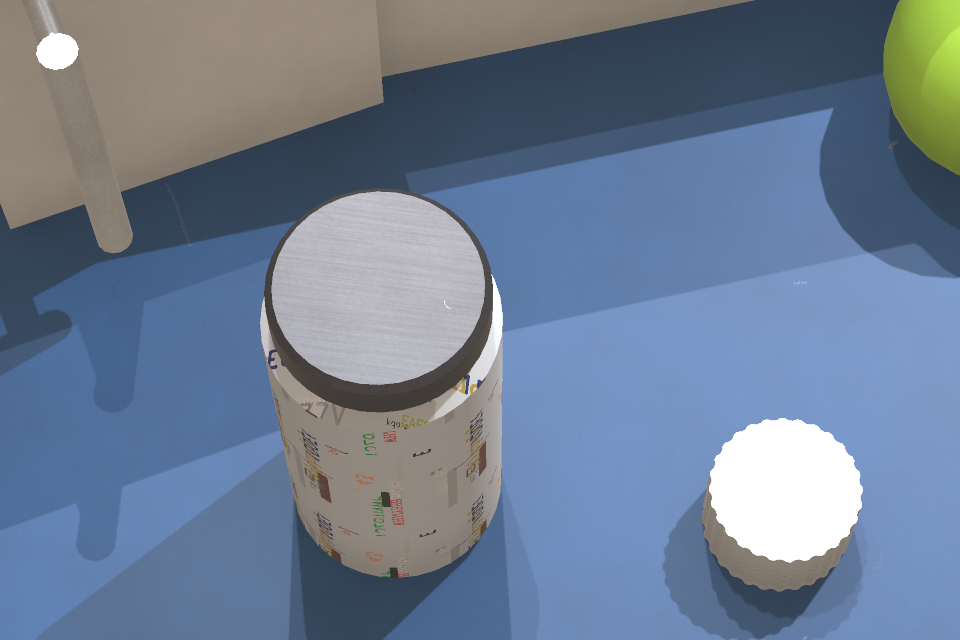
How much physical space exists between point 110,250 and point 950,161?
10.08 inches

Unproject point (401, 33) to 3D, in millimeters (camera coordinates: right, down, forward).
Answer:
(-25, -91, 788)

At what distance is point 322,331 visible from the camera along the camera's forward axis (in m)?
0.618

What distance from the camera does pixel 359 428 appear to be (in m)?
0.628

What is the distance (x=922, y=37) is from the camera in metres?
0.748

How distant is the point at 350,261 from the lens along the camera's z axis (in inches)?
24.65

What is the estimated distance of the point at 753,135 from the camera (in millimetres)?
800

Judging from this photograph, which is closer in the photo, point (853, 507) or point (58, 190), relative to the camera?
point (853, 507)

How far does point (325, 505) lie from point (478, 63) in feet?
0.605

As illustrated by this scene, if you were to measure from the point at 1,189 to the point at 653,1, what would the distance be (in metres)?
0.217

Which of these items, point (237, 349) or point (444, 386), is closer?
point (444, 386)

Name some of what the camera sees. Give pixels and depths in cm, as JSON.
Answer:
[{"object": "jar", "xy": [387, 379], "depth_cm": 61.3}]

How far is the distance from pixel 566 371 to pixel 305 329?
0.537 ft

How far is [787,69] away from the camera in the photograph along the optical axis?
81.0 centimetres

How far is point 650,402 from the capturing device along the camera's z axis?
2.499ft

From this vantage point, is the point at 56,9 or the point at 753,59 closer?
the point at 56,9

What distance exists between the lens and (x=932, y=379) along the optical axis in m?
0.764

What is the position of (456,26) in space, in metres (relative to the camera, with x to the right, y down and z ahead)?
(-0.007, -0.093, 0.792)
